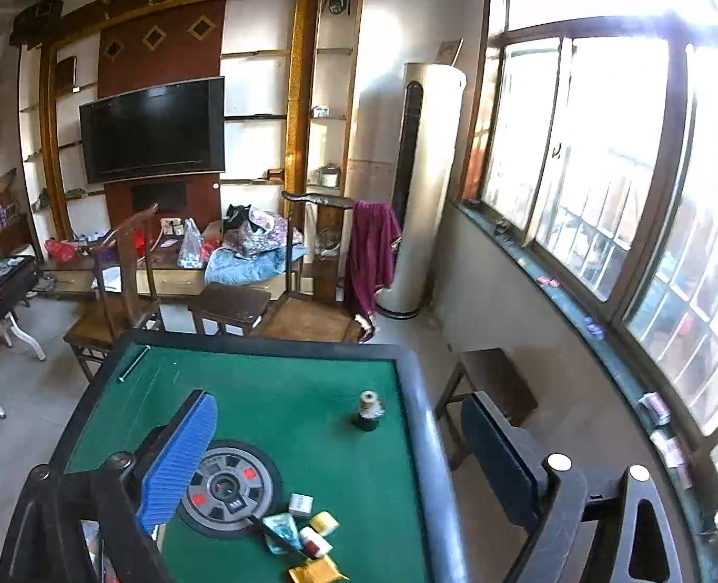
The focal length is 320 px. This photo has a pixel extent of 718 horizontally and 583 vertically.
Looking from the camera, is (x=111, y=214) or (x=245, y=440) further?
(x=111, y=214)

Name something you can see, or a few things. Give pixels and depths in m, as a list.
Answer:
- small dark bottle (368,410): 0.684 m

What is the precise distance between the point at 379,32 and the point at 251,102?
0.99 meters

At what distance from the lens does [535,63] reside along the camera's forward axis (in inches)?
49.28

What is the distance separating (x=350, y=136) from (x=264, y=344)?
161.0 centimetres

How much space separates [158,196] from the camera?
2080 millimetres

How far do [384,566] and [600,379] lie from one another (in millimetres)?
890

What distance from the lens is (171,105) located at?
164.9cm

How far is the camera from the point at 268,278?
201.0cm

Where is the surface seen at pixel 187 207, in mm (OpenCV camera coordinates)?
(-1306, -657, 2179)

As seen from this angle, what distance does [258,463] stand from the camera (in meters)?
0.58

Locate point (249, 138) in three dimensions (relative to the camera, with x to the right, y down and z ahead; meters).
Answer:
(-0.753, -1.088, 2.005)

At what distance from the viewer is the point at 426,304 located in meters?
2.52

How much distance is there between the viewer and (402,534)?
0.49m

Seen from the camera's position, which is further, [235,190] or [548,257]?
[235,190]

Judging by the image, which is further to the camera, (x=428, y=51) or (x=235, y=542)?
(x=428, y=51)

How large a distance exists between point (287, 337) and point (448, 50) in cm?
192.5

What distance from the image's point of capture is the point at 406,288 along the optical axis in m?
2.32
